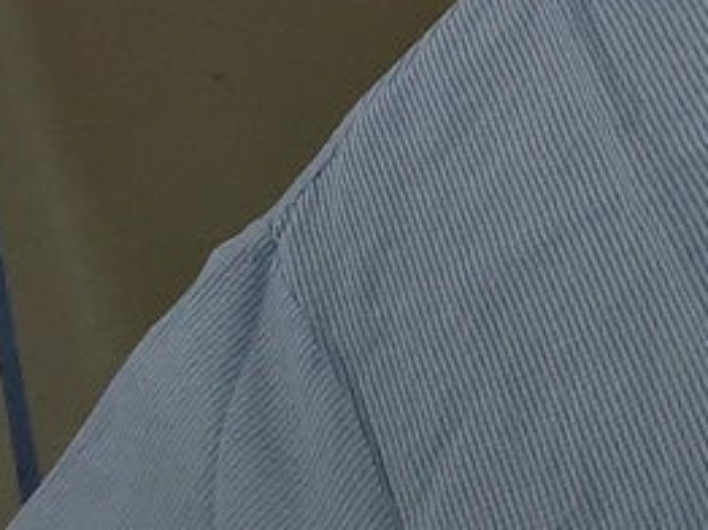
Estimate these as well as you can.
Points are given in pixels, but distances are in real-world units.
d(the spot at pixel (376, 187), the spot at pixel (374, 290)): 33 mm
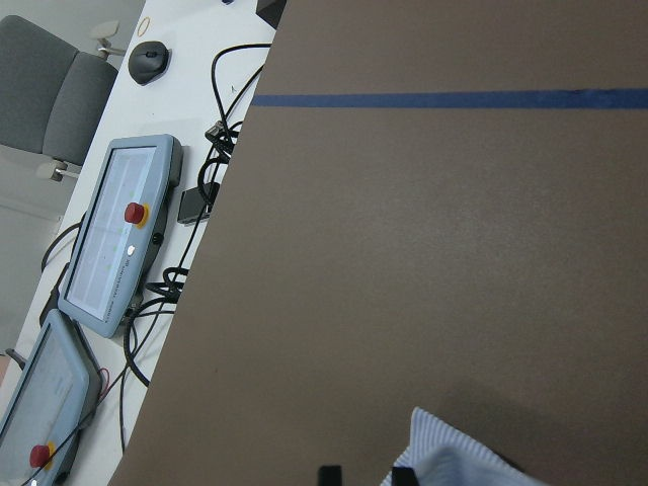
d(the spot at pixel (209, 291), the spot at pixel (573, 389)): 271 mm
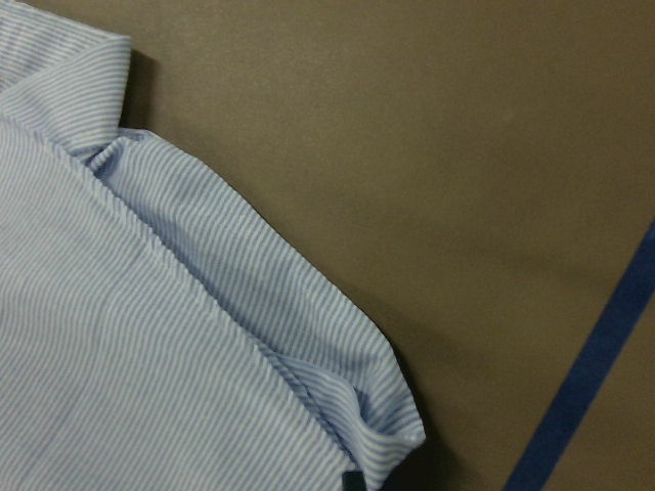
d(the spot at pixel (104, 220), the spot at pixel (320, 18)): 116 mm
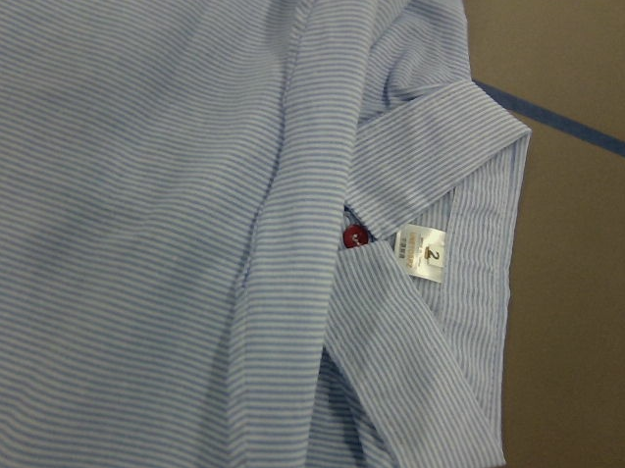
d(the spot at pixel (471, 333), the spot at pixel (252, 423)): 107 mm
